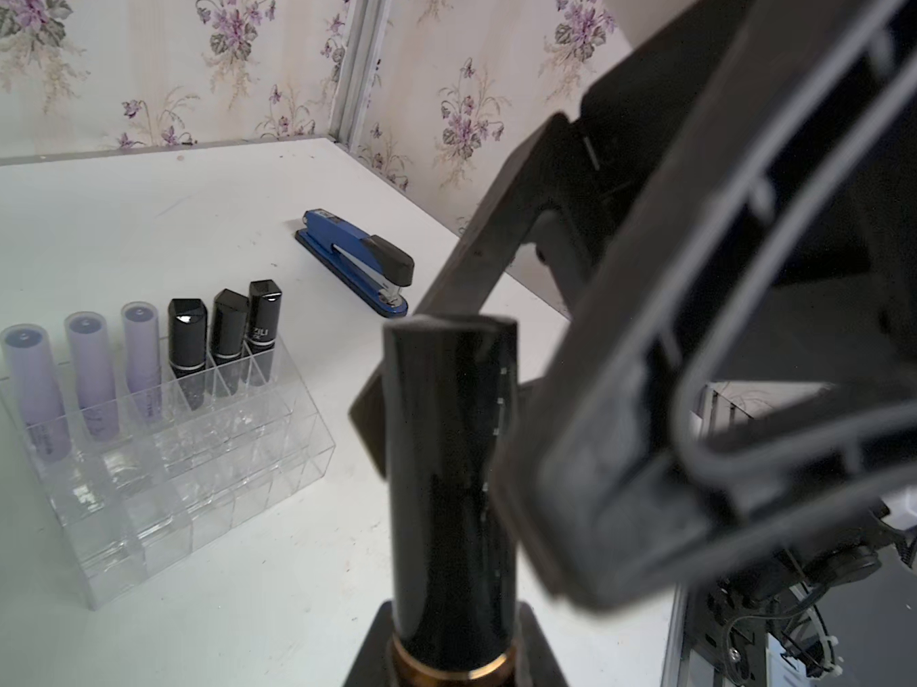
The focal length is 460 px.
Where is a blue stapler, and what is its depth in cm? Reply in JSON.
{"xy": [359, 259], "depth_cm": 49.6}
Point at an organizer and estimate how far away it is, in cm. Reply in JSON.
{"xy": [239, 506], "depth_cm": 30.0}
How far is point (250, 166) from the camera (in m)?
0.598
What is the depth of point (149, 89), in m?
0.541
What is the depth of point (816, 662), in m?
0.403
